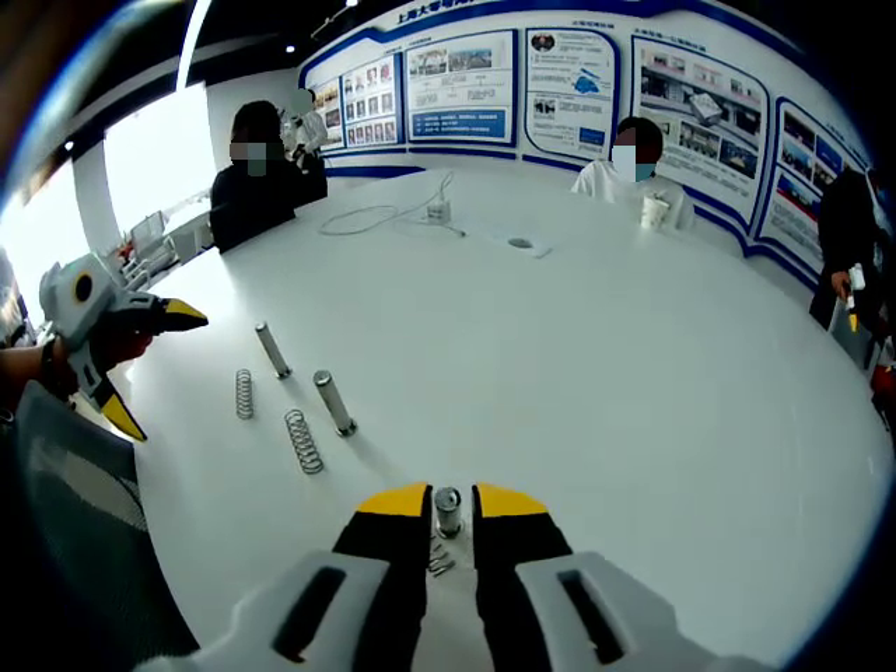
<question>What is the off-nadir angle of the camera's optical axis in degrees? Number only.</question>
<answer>50</answer>
